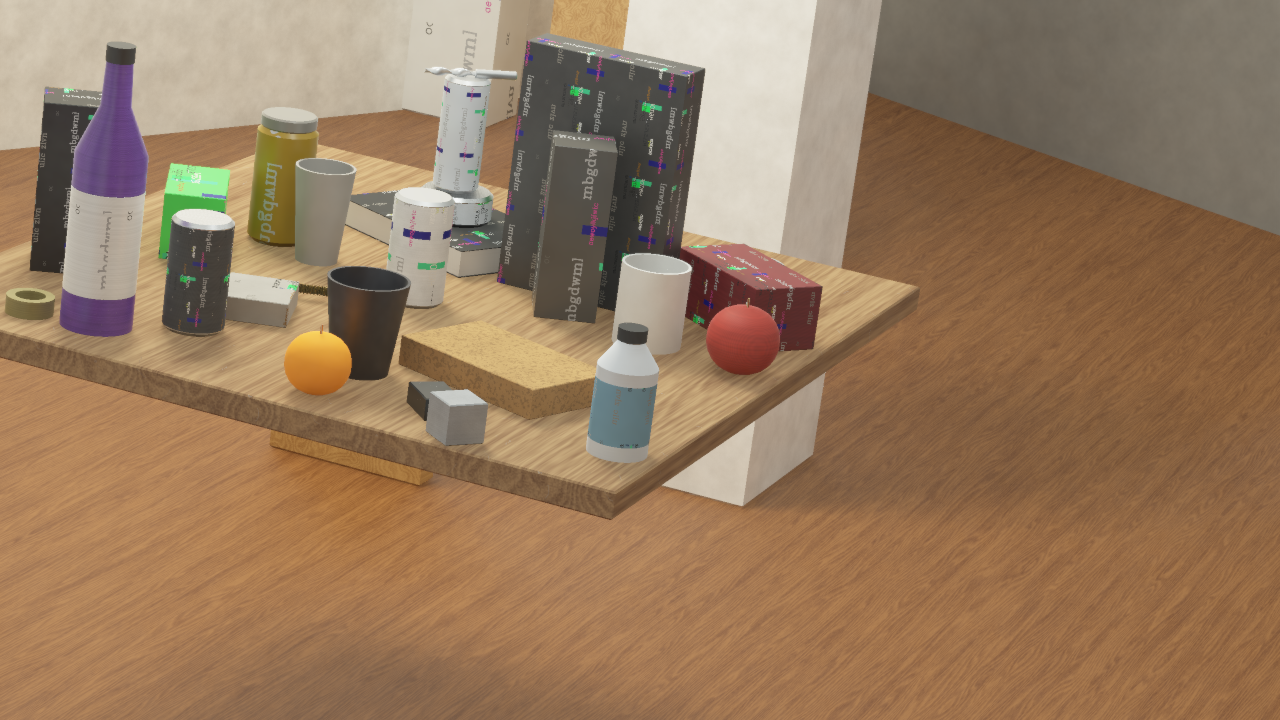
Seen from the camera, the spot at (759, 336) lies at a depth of 4.1 m.
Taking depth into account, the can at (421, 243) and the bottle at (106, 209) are 0.4 m apart.
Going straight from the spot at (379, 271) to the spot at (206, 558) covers 1.2 m.
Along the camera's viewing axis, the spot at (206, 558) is 5.1 m out.
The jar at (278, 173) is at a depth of 4.3 m.
